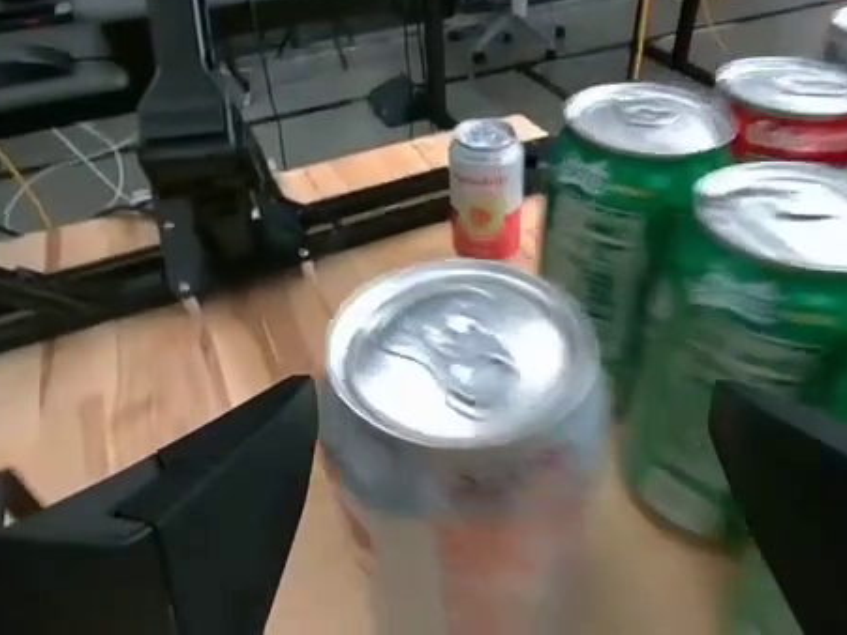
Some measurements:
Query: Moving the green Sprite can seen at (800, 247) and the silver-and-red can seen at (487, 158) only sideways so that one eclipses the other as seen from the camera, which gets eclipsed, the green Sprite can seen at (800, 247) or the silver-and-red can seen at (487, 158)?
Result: the silver-and-red can
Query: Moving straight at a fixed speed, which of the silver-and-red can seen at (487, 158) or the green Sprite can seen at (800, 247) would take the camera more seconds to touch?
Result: the silver-and-red can
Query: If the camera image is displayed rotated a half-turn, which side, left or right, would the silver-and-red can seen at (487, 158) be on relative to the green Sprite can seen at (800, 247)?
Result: right
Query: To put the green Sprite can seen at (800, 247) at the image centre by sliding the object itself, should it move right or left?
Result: left
